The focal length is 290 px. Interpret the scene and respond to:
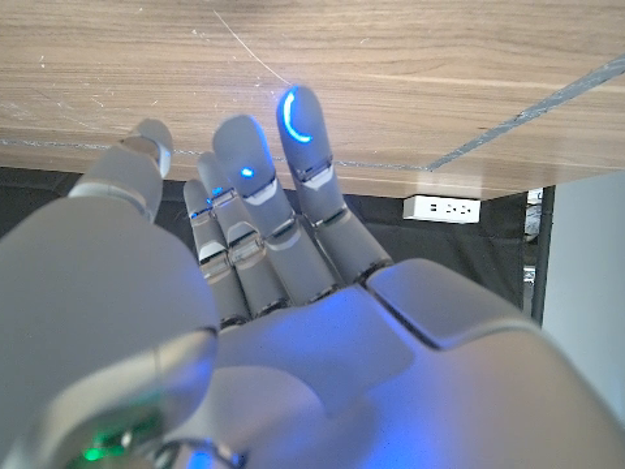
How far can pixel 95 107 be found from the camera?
1.006ft

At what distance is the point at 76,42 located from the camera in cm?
19.8

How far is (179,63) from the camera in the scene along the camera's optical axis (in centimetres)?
22.3

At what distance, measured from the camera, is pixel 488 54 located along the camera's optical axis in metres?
0.212

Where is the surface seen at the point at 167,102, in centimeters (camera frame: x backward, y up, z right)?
(-28.9, 12.8, -15.4)

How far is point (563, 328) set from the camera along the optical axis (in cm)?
67.2

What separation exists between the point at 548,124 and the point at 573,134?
1.63 inches

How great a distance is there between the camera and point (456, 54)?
212 millimetres

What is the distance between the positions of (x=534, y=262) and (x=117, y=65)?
81.2cm

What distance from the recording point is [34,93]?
10.83 inches

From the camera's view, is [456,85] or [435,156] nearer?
[456,85]

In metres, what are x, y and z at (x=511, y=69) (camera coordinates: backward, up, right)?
(-0.229, 0.105, 0.135)

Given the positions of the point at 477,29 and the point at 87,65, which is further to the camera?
the point at 87,65

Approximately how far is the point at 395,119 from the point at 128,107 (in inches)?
11.46

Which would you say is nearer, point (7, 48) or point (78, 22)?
point (78, 22)

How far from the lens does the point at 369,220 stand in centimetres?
74.7

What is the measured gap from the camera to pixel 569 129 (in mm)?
325

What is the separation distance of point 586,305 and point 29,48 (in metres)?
0.935

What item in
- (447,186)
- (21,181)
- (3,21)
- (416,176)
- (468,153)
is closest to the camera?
(3,21)

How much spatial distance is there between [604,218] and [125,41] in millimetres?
848

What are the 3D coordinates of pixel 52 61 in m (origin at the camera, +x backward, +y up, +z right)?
(-0.221, 0.137, -0.223)

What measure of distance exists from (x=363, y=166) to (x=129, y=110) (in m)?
0.341

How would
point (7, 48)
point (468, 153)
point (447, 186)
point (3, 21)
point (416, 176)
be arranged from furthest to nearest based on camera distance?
point (447, 186) → point (416, 176) → point (468, 153) → point (7, 48) → point (3, 21)
